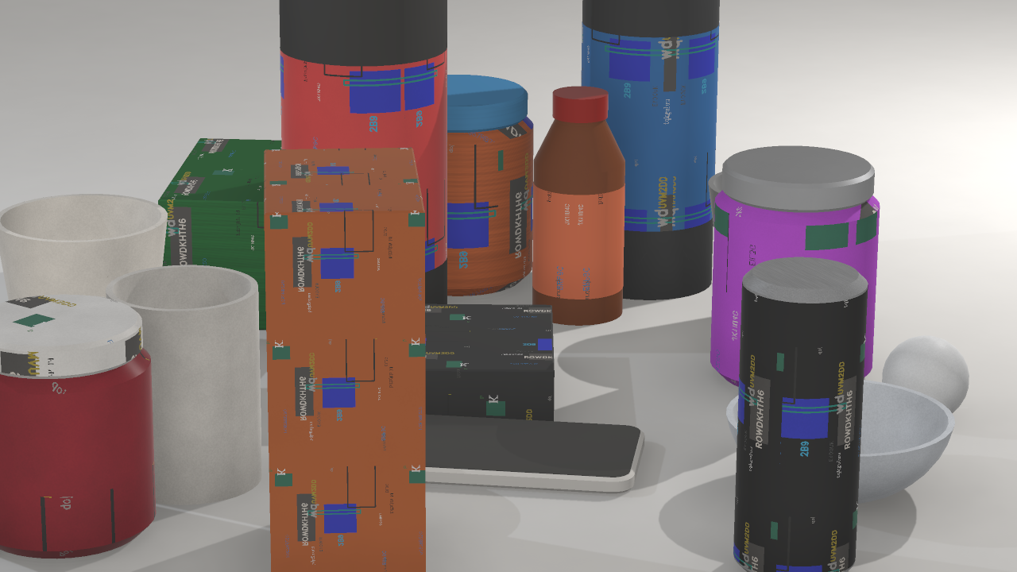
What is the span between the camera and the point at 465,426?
1.419 m

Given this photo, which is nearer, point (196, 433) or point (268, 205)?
point (268, 205)

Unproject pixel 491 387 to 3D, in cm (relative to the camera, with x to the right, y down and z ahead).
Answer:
(-0.8, 5.0, 143.7)

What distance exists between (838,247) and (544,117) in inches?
23.26

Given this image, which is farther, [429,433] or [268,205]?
[429,433]

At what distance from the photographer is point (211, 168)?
1622mm

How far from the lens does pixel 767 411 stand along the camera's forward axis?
1.236m

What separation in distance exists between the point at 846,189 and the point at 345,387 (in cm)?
36.0

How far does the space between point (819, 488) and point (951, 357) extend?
0.711ft

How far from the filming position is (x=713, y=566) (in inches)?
50.34

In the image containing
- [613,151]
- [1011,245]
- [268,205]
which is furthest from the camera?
[1011,245]

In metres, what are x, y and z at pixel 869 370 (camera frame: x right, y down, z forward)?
(0.185, 0.043, 1.503)

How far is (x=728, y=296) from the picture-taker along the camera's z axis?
4.868ft

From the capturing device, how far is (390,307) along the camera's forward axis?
3.904 feet

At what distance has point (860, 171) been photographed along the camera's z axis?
1.473 metres

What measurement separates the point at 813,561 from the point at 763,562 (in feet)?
0.071

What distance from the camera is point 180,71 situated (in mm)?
2148
